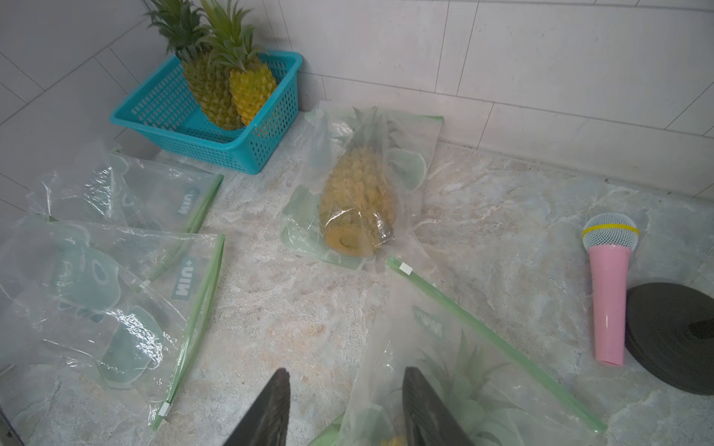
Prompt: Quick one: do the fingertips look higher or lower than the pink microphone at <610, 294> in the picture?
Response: lower

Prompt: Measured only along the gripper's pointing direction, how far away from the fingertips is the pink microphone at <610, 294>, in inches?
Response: 7.0 inches

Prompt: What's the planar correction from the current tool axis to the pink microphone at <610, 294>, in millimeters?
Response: 314 millimeters to the right; 102 millimeters down

